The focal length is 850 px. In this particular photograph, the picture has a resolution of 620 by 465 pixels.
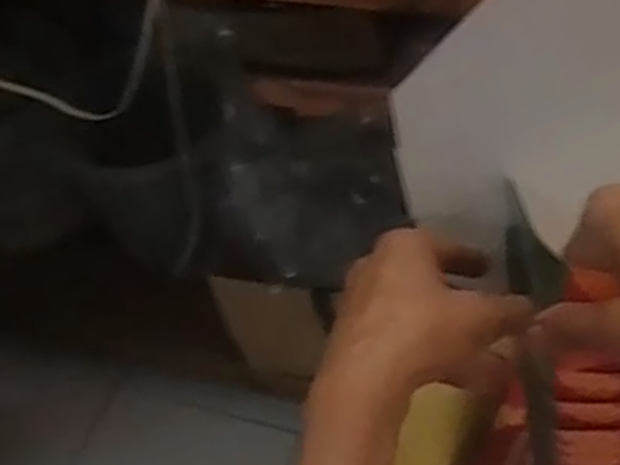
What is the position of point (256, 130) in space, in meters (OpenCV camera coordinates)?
(-0.067, -0.128, 1.076)

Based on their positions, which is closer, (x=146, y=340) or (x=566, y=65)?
(x=566, y=65)

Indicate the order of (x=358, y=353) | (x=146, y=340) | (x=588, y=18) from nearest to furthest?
(x=358, y=353) → (x=588, y=18) → (x=146, y=340)

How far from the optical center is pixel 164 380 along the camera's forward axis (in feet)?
4.216

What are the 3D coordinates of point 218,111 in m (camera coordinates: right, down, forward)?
(-0.111, -0.147, 1.042)

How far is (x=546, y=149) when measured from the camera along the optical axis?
18.63 inches

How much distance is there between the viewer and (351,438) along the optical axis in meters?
0.350

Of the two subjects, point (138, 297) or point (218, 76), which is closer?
point (218, 76)

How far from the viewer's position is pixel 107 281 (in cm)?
133.5

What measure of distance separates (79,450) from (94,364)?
12.8 cm

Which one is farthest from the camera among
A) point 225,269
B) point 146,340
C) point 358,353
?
point 146,340

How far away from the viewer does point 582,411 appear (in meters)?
0.429

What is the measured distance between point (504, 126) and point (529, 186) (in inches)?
1.60

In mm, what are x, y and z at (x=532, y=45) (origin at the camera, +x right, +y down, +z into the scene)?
(119, -99, 443)

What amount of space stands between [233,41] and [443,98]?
2.032 ft

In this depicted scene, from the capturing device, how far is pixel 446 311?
1.247 ft

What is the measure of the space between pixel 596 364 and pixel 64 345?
1.058m

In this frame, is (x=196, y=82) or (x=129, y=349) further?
(x=129, y=349)

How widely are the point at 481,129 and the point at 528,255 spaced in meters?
0.075

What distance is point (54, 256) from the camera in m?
1.349

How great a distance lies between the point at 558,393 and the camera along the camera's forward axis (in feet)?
1.403

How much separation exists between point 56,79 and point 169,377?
55.6 cm

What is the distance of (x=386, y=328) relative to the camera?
0.373 meters
